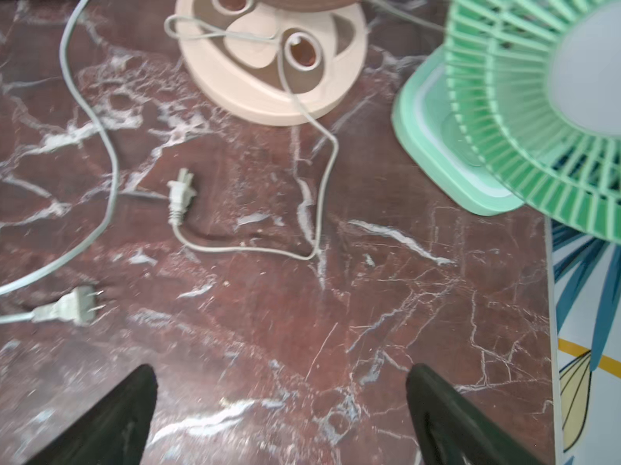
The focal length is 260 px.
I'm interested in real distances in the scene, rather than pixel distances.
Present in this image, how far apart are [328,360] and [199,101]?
29.4cm

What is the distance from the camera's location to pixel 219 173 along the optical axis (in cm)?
27.1

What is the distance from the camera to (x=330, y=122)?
0.312 m

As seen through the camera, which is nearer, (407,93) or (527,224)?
(407,93)

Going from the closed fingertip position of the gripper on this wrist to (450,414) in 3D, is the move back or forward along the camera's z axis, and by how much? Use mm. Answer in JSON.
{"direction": "back", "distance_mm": 17}

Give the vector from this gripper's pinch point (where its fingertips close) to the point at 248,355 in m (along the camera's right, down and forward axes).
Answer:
(-0.051, 0.062, 0.155)

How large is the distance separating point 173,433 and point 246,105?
30.4 centimetres

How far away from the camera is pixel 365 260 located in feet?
0.968

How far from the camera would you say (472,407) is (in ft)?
0.257

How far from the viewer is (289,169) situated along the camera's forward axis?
29.0cm

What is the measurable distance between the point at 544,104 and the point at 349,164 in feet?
0.547

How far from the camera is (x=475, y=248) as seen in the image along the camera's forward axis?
330mm

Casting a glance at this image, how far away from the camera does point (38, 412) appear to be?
7.87 inches

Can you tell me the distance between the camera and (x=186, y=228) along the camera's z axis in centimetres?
25.4

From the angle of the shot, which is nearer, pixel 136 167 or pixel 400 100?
pixel 136 167

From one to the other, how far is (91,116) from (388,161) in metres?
0.330

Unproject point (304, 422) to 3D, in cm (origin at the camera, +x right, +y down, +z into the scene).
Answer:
(-0.8, 17.0, 25.4)

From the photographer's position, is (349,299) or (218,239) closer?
(218,239)

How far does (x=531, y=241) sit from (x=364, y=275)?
221mm

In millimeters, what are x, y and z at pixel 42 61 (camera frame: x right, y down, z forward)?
(-282, -169, 242)

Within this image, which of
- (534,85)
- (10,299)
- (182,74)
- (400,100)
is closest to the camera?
(534,85)

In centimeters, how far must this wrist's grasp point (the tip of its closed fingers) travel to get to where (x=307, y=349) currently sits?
18.0

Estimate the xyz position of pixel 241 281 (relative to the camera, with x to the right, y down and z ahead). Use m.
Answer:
(-0.071, 0.046, 0.259)

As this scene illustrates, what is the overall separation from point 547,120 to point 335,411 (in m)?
0.271

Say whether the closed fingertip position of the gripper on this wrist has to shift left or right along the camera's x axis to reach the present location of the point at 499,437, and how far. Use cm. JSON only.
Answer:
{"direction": "right", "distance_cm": 5.5}

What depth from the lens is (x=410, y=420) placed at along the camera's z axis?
279mm

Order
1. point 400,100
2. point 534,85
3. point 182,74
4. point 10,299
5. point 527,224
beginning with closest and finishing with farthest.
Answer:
point 534,85 → point 10,299 → point 182,74 → point 400,100 → point 527,224
